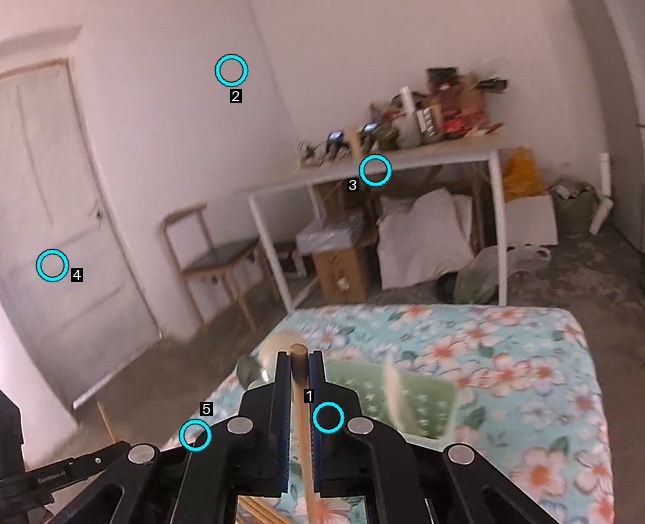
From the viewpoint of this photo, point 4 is 1.3 metres away.
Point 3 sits 1.1 metres from the camera.
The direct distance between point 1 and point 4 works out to 1.8 metres.
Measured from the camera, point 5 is 0.4 metres away.
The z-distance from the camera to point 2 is 2.1 metres.
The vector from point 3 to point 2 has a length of 1.7 metres.
